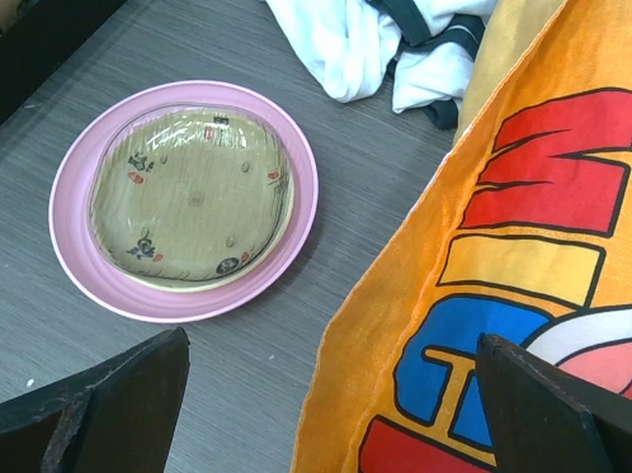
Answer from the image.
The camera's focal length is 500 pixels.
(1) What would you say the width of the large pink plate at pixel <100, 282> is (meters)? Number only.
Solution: 0.197
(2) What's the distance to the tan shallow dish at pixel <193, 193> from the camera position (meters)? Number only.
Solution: 0.382
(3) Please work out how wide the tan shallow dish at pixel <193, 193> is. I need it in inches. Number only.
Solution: 6.0
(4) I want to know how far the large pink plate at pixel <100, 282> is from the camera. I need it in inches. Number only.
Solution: 13.7
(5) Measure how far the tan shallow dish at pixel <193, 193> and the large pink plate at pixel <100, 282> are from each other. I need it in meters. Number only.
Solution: 0.095
